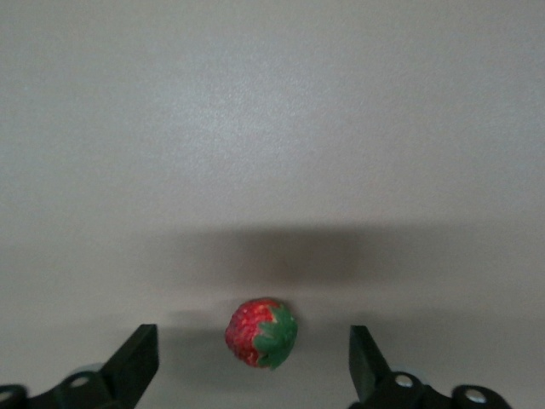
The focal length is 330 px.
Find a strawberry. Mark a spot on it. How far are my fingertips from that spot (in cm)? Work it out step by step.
Where the fingertips would meet: at (254, 333), depth: about 16.4 cm
Strawberry: at (261, 330), depth: about 15.2 cm
Forward = object depth - fingertip depth = 15.2 - 16.4 = -1.2 cm
Right of the fingertips: about 0.4 cm
Down from the fingertips: about -0.6 cm
Total distance = sqrt(forward^2 + right^2 + down^2) = sqrt((-1.2)^2 + 0.4^2 + (-0.6)^2) = 1.4 cm
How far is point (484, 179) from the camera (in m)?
0.164
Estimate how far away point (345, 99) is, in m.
0.163
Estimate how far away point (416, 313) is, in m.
0.170
